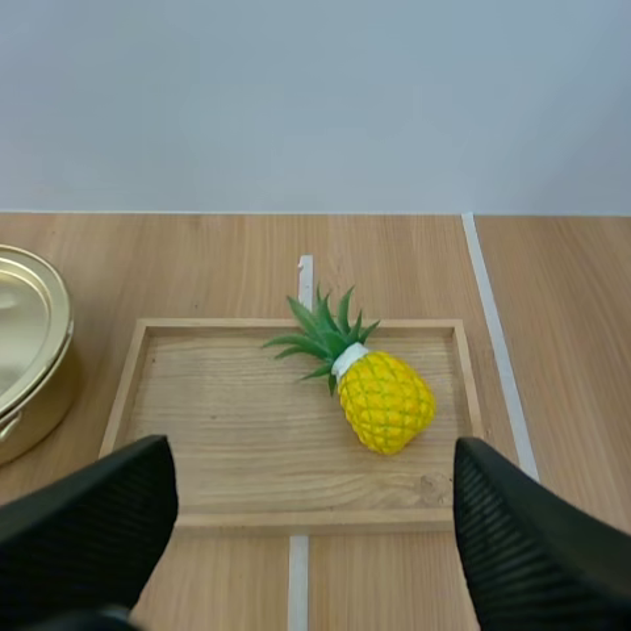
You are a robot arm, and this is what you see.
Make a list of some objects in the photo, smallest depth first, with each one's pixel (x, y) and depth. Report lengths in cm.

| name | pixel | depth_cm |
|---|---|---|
| yellow toy pineapple | [387, 404] | 32.3 |
| wooden tray | [257, 447] | 35.9 |

